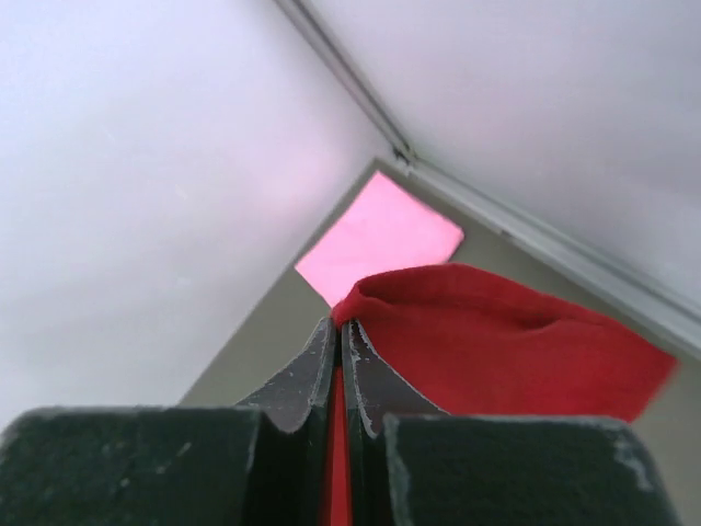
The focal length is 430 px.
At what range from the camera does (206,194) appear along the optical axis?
657 mm

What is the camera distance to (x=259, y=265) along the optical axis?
796 mm

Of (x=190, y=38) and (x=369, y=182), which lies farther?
(x=369, y=182)

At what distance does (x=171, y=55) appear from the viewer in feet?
1.73

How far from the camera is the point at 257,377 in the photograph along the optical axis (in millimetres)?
775

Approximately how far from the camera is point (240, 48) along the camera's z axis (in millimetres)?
570

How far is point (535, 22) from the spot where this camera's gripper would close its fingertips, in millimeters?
279

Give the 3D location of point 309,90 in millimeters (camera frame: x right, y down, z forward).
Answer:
(-63, -273, 662)

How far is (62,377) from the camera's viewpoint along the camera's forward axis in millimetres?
683

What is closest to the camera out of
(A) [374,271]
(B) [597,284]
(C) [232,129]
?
(B) [597,284]

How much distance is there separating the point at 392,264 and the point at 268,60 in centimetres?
34.9

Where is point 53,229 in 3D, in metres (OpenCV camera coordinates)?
(-0.390, -0.049, 0.557)

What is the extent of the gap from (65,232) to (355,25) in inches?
18.18

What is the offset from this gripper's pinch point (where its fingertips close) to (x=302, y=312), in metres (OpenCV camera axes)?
(-0.082, 0.063, 0.623)

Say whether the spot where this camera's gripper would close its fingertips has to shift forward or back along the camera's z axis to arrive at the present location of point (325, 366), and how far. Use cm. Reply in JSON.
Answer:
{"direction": "back", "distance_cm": 5.1}

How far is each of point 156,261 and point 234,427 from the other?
70.1 cm

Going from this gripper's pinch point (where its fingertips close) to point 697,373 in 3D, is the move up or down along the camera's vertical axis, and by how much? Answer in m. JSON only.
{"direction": "down", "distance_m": 0.092}

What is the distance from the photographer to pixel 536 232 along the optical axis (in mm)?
618

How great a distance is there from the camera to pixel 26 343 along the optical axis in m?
0.62

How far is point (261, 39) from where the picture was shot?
1.898 feet

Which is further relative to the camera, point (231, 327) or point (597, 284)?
point (231, 327)

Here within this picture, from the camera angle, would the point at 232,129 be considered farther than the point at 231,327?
No

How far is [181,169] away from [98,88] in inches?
5.64

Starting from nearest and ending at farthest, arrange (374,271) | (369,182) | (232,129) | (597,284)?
(597,284) < (232,129) < (374,271) < (369,182)

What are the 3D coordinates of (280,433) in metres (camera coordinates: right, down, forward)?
(-0.007, 0.016, 0.041)

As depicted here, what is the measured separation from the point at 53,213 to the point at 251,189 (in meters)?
0.28

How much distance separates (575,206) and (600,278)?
10.2 centimetres
